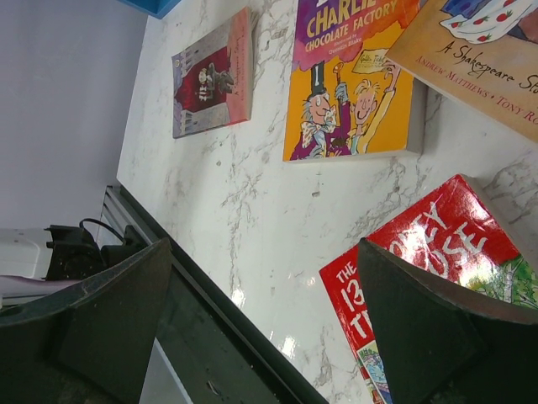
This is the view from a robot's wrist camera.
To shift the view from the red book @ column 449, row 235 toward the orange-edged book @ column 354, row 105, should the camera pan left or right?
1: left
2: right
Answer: 1
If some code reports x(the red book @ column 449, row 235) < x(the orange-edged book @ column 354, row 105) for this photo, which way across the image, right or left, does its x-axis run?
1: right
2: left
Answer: 2
